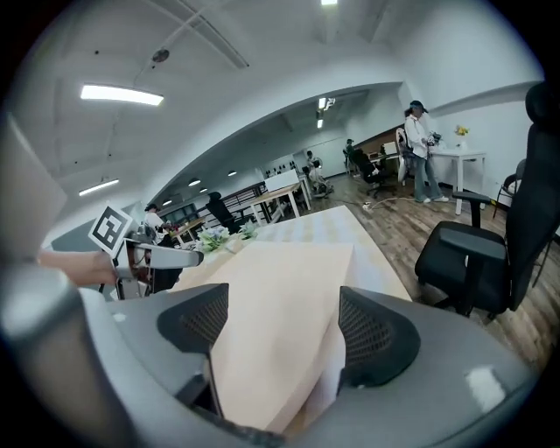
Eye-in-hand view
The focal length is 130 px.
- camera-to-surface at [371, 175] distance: 2.29 meters
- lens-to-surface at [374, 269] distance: 0.19 meters
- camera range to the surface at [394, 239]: 1.20 meters
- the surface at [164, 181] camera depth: 3.10 meters
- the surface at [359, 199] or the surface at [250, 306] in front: the surface at [250, 306]
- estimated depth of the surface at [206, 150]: 2.46 meters
